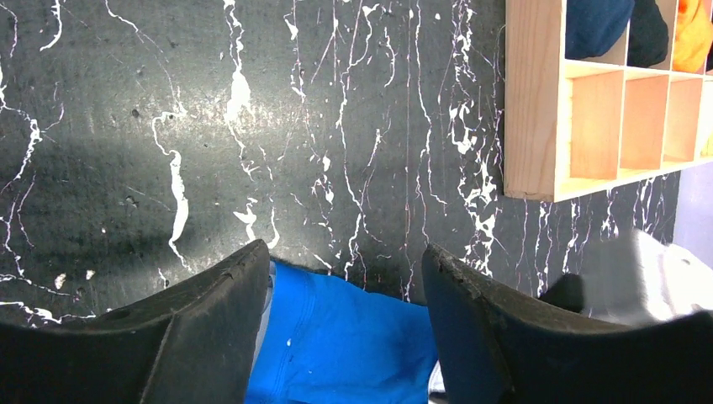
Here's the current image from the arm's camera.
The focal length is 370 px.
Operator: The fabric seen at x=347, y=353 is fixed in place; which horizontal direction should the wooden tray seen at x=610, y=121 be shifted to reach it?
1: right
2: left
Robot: 2
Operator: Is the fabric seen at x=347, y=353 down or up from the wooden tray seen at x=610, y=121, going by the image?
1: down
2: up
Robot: 1
